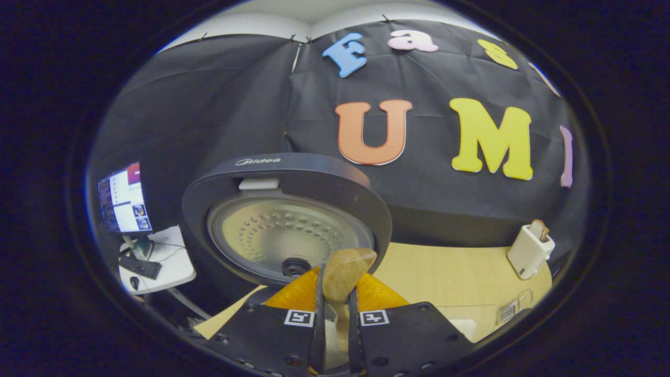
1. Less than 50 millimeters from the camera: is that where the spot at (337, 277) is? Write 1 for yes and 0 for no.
0
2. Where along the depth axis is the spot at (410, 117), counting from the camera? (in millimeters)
The z-distance from the camera to the spot at (410, 117) is 553 millimeters.
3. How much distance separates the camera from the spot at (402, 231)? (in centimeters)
Relative to the camera, the spot at (402, 231) sits at a depth of 70.2 centimeters.
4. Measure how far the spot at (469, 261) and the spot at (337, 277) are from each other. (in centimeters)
The spot at (469, 261) and the spot at (337, 277) sit about 64.2 centimeters from each other.
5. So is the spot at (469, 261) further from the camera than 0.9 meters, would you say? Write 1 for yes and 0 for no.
0
